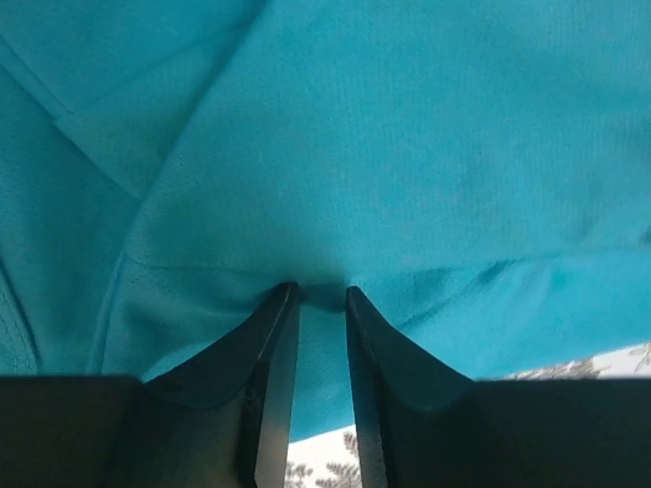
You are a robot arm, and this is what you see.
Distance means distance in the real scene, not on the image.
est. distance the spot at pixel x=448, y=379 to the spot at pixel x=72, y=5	10.1 cm
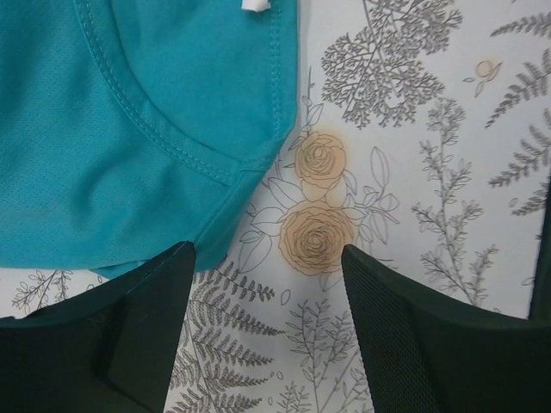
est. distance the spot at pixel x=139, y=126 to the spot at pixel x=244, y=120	5.2 cm
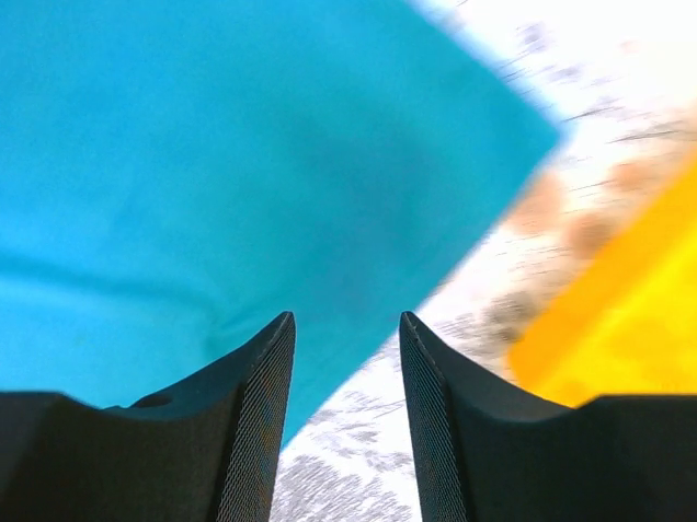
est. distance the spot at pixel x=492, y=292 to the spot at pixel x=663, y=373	12.8 cm
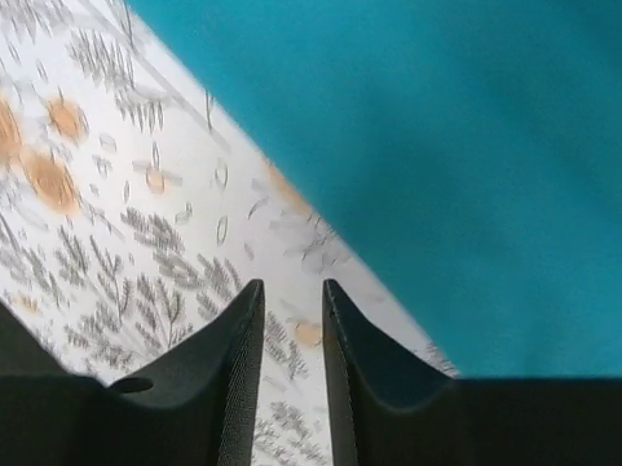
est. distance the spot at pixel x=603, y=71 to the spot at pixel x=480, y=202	4.5 cm
